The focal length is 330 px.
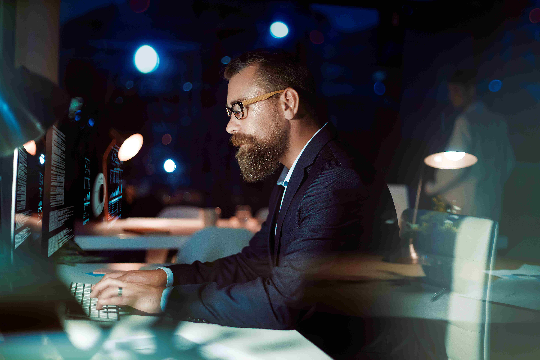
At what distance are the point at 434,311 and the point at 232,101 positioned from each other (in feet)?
3.27

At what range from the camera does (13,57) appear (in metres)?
0.69

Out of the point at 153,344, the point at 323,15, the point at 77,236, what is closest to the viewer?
the point at 153,344

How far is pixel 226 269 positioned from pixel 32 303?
0.51 meters

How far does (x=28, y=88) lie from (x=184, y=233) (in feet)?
3.96

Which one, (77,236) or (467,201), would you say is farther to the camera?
(467,201)

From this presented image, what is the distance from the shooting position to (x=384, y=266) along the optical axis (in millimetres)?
988

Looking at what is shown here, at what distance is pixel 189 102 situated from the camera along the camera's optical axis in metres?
1.31

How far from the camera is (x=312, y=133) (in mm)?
986

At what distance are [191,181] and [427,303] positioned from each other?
143cm

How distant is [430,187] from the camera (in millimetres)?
2076

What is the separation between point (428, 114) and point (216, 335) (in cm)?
221

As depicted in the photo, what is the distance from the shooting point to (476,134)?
4.75 ft

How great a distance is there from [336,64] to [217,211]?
1405 millimetres

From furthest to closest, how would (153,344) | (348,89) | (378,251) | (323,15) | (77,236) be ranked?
(348,89) > (323,15) > (77,236) > (378,251) > (153,344)

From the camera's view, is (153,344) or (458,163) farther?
(458,163)

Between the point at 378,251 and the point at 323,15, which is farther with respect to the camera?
the point at 323,15

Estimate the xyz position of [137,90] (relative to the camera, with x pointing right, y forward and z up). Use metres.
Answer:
(-0.51, 1.25, 0.34)

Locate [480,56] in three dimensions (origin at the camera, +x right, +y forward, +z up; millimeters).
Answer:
(992, 1538, 580)

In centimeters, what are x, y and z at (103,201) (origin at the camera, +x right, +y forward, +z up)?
(-51, 101, -7)

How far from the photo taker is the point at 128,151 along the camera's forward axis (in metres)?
1.28

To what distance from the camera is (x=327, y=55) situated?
5.06 feet

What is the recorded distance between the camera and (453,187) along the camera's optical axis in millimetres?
1690
